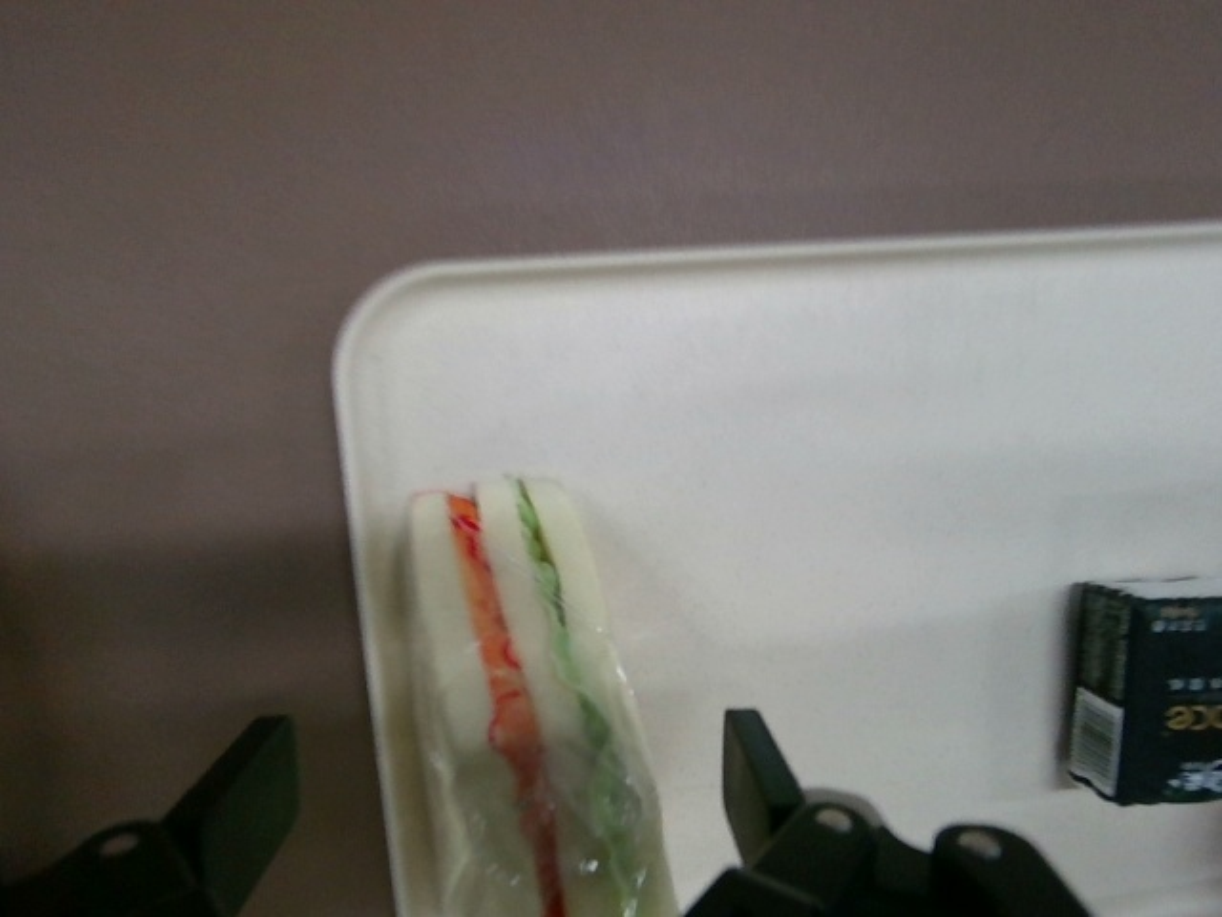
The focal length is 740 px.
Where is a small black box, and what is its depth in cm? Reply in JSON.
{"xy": [1150, 690], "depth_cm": 24.0}
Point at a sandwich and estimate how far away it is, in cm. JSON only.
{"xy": [526, 709], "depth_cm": 18.1}
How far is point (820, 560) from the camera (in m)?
0.255
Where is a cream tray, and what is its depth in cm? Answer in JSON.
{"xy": [860, 440], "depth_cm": 25.4}
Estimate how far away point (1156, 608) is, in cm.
23.9
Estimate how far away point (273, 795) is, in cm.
11.4
